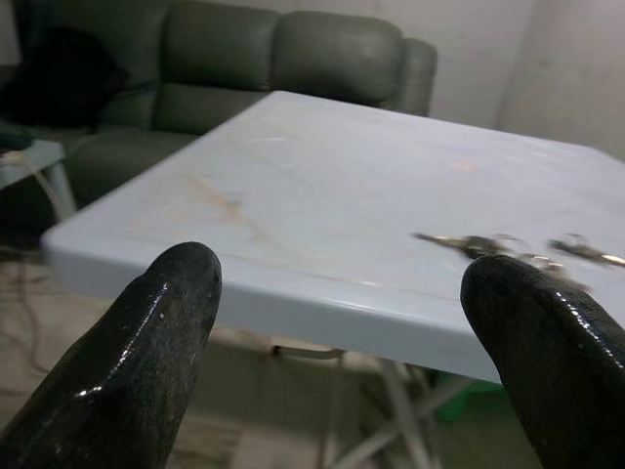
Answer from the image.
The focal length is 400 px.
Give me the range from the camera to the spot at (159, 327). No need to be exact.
66 millimetres

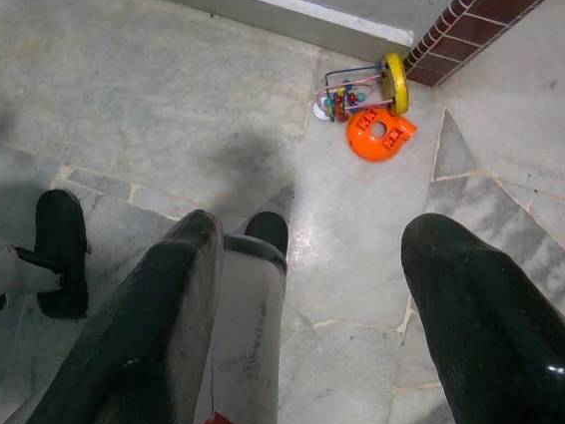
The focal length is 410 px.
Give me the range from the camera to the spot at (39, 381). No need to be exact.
623 millimetres

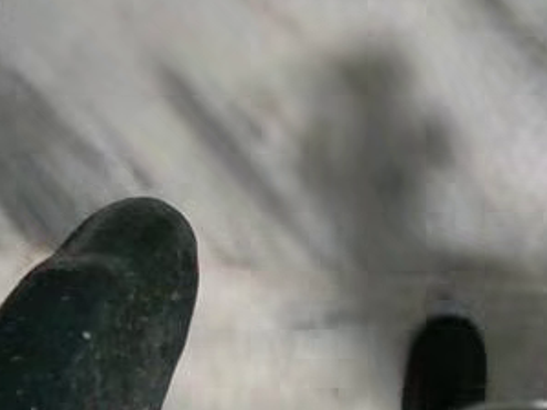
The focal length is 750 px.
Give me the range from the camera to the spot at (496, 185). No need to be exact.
650 millimetres

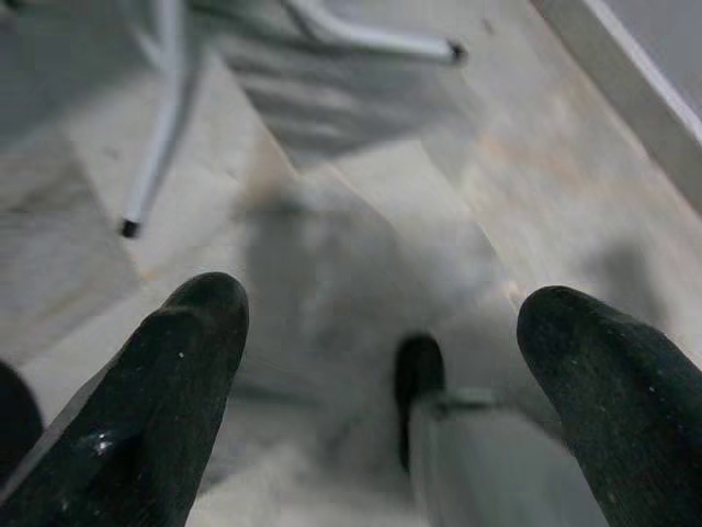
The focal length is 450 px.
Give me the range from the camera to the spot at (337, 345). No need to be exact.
657 millimetres

